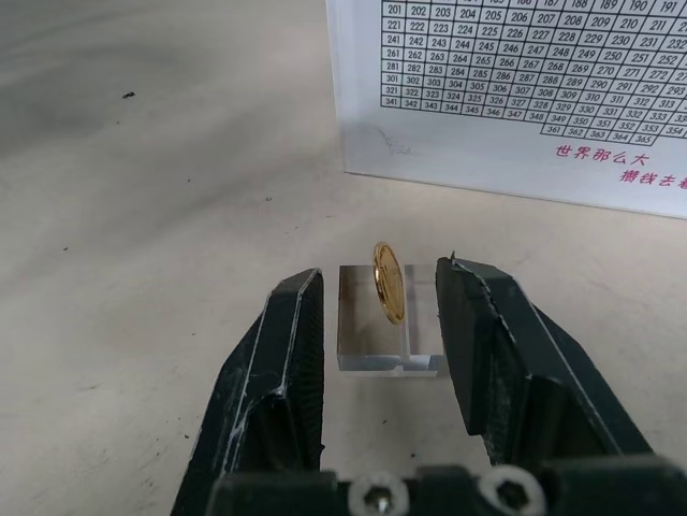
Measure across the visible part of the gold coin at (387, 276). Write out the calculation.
Real span ≈ 2.3 cm
Endpoints: (383, 241), (394, 324)
Span in pixels = √((394 - 383)² + (324 - 241)²) = 84 px
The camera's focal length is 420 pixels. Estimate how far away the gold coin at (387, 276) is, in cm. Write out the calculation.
Distance = focal length × real span / span in pixels = 420 × 2.3 / 84 = 11.5 cm
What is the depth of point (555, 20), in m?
0.111
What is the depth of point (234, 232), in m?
0.157
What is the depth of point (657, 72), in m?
0.115
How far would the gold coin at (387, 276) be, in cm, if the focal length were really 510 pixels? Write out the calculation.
Distance = focal length × real span / span in pixels = 510 × 2.3 / 84 = 14.0 cm
